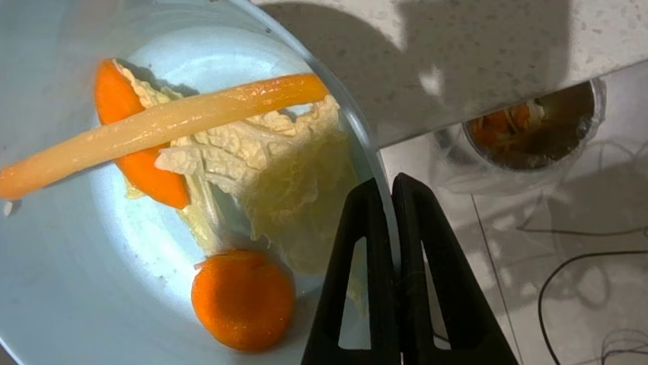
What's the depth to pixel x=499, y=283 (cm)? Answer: About 104.2 centimeters.
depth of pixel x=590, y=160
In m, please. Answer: About 1.002 meters.
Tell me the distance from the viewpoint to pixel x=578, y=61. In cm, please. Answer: About 20.1 centimeters.
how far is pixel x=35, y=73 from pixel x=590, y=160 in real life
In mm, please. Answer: About 1065 millimeters.
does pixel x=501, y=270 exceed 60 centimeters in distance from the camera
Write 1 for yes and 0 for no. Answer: 1
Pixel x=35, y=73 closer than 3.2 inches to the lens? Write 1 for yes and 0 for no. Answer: 0
